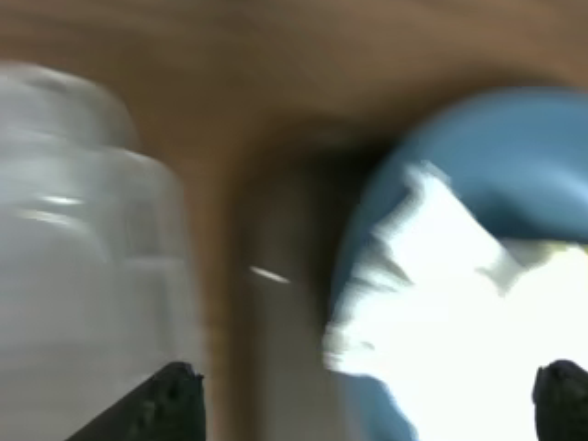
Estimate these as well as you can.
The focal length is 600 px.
If you measured from the camera, would point column 418, row 78 or point column 427, row 208 be closer? Format: JSON
=> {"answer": "point column 427, row 208"}
How far is point column 557, row 339 from point column 576, row 199? Measure in inches. Format: JSON
=> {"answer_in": 2.8}
Say how far point column 333, row 199 is from point column 331, row 278. Measure in inches. Format: JSON
=> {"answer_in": 1.4}
